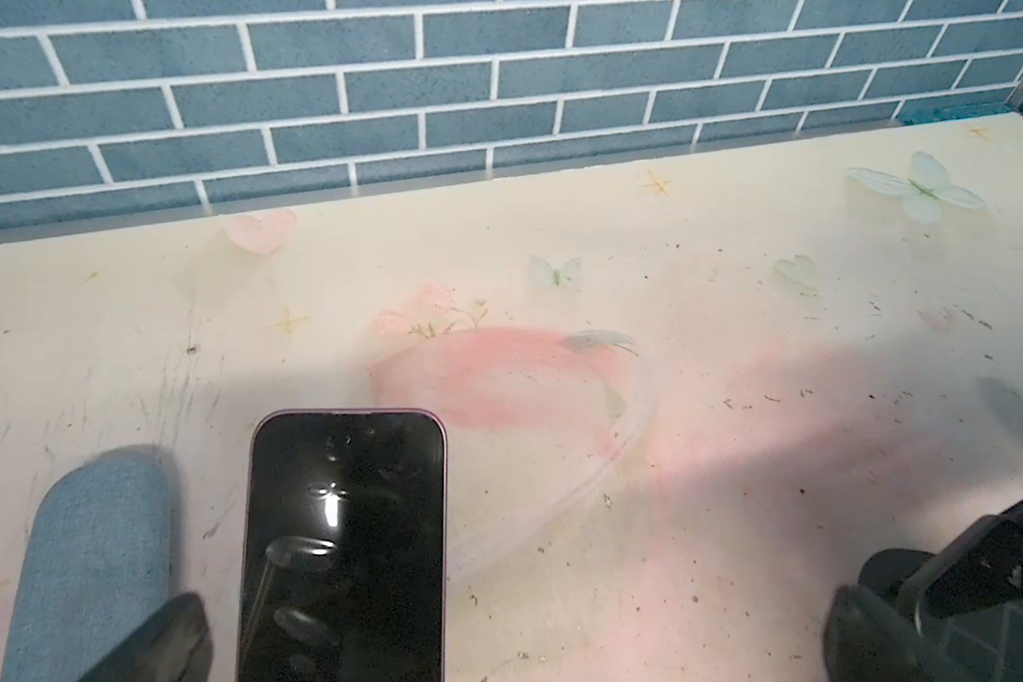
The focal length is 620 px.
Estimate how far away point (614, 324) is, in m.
0.444
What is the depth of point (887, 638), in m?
0.078
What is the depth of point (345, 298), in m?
0.443
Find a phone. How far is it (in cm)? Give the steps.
Position in the image: (341, 580)
Edges: (243, 584), (443, 586)
Span in pixels = sqrt((443 - 243)^2 + (586 - 584)^2) = 200 px
True span ≈ 7.0 cm
Depth = focal length * true span / span in pixels = 620 * 7.0 / 200 = 21.7 cm
